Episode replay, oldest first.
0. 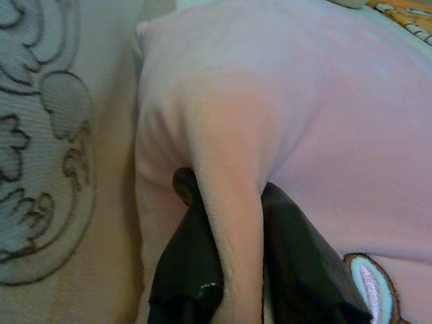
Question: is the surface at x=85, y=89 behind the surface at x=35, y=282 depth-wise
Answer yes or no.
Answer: Yes

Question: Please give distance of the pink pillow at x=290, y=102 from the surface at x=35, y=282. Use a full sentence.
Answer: From the pink pillow at x=290, y=102 to the surface at x=35, y=282 it is 11.2 cm.

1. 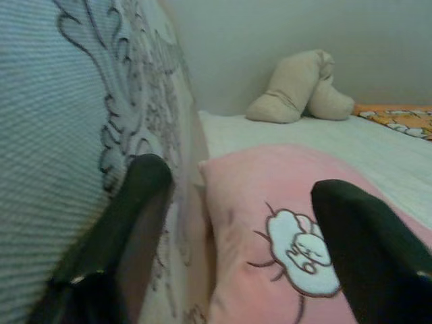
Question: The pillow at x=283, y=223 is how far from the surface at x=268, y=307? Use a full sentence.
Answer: The direct distance between the surface at x=268, y=307 and the pillow at x=283, y=223 works out to 7.7 cm.

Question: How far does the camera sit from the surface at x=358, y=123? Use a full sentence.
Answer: The surface at x=358, y=123 has a depth from the camera of 119.6 cm.

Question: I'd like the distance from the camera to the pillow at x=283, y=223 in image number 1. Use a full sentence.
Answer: The pillow at x=283, y=223 in image number 1 is at a depth of 25.5 cm.

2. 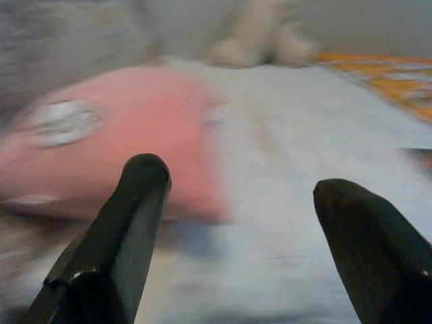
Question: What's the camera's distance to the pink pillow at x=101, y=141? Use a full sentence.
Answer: The image puts the pink pillow at x=101, y=141 at a depth of 29.9 cm.

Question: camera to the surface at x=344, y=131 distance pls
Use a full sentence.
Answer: The estimated depth of the surface at x=344, y=131 from the camera is 64.3 cm.

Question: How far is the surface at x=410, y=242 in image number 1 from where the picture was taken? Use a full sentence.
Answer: The camera depth at the surface at x=410, y=242 in image number 1 is 6.2 cm.

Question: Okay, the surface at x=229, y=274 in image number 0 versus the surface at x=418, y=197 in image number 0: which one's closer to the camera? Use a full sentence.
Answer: Of the two, the surface at x=229, y=274 in image number 0 and the surface at x=418, y=197 in image number 0, the one nearest the camera is the surface at x=229, y=274 in image number 0.

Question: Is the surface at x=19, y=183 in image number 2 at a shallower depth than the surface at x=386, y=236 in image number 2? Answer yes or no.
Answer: No

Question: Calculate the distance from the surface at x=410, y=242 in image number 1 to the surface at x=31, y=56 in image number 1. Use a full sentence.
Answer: The real-world distance between the surface at x=410, y=242 in image number 1 and the surface at x=31, y=56 in image number 1 is approximately 10.0 cm.

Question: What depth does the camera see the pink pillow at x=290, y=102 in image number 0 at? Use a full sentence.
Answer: The estimated depth of the pink pillow at x=290, y=102 in image number 0 from the camera is 10.3 cm.

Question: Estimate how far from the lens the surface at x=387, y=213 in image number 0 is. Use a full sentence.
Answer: The z-distance from the camera to the surface at x=387, y=213 in image number 0 is 11.3 cm.

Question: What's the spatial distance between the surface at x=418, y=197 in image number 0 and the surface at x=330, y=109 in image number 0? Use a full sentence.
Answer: The real-world distance between the surface at x=418, y=197 in image number 0 and the surface at x=330, y=109 in image number 0 is approximately 5.2 cm.

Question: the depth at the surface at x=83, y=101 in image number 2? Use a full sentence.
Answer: In camera coordinates, the surface at x=83, y=101 in image number 2 has a depth of 34.2 cm.

